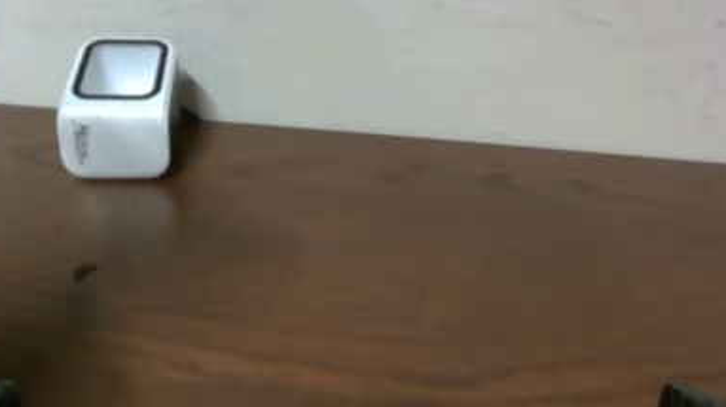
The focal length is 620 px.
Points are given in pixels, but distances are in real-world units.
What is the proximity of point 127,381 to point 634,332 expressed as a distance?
0.978 feet

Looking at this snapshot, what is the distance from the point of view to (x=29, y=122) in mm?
597

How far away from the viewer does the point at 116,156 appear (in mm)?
494

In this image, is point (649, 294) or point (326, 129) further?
point (326, 129)

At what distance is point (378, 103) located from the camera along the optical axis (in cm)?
61.0

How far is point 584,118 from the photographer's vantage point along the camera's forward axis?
60.3cm

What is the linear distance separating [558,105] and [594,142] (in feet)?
0.183

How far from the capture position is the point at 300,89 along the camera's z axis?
1.999ft

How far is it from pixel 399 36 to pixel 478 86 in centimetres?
9.0

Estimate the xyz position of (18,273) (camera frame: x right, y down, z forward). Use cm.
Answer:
(-22.5, 4.6, 38.9)

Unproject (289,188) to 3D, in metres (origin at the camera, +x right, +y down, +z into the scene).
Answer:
(-0.062, -0.013, 0.514)

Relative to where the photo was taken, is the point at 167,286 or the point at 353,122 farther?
the point at 353,122

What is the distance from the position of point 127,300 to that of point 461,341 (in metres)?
0.205

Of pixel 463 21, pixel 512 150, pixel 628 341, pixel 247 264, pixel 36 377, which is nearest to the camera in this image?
pixel 36 377

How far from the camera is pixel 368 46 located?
58.5cm

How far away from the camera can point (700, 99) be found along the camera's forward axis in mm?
587

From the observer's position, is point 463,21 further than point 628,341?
Yes

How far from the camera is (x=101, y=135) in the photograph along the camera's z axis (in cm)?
48.5

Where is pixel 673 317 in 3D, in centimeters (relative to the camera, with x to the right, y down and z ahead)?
(19.8, 7.3, 39.9)

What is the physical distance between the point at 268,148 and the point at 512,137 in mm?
241

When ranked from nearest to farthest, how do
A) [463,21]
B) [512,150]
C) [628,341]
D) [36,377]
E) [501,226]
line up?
[36,377], [628,341], [501,226], [463,21], [512,150]

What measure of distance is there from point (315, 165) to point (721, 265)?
0.327 meters

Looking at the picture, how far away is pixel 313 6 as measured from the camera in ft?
1.874
